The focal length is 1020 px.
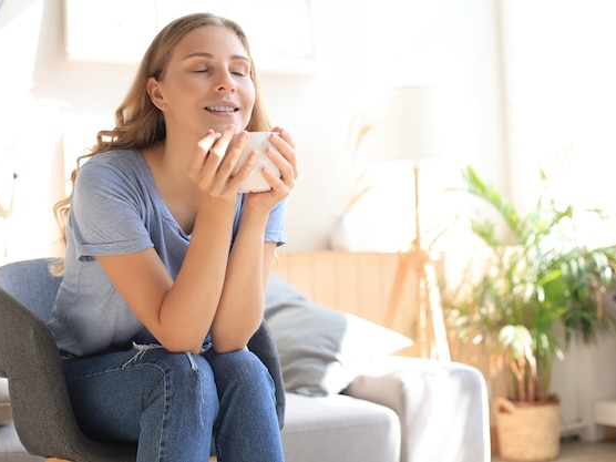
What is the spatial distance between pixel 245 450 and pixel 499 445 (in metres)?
2.66

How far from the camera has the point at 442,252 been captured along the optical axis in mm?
3808

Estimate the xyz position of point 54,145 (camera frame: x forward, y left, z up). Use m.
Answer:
(3.57, 0.88, 0.30)

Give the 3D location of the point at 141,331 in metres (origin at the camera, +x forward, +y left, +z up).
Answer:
(1.83, 0.30, -0.18)

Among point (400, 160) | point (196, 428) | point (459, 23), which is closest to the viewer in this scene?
point (196, 428)

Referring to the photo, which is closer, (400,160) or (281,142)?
(281,142)

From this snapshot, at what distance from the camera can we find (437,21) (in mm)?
4501

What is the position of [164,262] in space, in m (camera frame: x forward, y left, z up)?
(1.82, 0.26, -0.06)

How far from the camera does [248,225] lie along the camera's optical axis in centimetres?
176

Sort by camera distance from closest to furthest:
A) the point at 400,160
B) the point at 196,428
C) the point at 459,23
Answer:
the point at 196,428 < the point at 400,160 < the point at 459,23

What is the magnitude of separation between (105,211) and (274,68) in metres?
2.33

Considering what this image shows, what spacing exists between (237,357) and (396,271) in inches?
82.6

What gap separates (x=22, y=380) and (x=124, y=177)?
1.29 feet

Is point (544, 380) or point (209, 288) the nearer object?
point (209, 288)

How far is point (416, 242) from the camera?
12.4 feet

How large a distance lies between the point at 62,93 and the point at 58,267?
5.83ft

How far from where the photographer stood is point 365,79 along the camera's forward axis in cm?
427

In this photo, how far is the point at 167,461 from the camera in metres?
1.52

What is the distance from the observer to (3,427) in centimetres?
249

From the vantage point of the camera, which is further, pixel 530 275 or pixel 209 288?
pixel 530 275

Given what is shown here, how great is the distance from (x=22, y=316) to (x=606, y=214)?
2.92 metres

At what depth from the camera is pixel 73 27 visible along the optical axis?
11.7 ft

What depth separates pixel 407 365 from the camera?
113 inches
